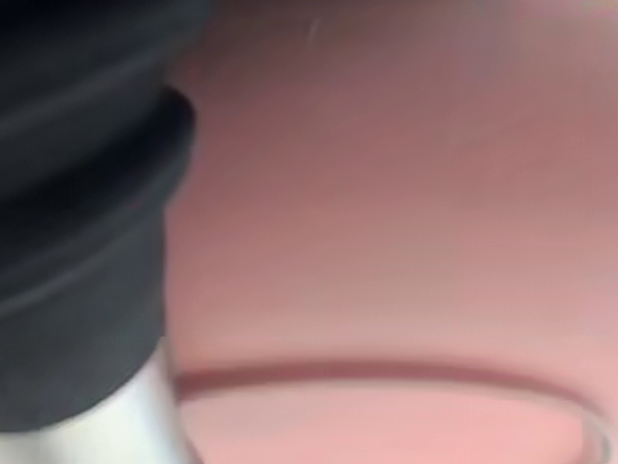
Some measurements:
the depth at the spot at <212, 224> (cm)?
Approx. 8.8 centimetres.

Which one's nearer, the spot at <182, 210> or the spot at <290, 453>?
The spot at <182, 210>.

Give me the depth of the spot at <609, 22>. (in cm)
Approx. 9.3 centimetres.

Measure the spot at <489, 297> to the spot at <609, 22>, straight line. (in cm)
Approx. 4.2 centimetres.

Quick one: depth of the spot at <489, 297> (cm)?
Approx. 9.9 centimetres.

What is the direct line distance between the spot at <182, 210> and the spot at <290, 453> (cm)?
Approx. 11.5 centimetres.

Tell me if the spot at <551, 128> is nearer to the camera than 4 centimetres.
No.

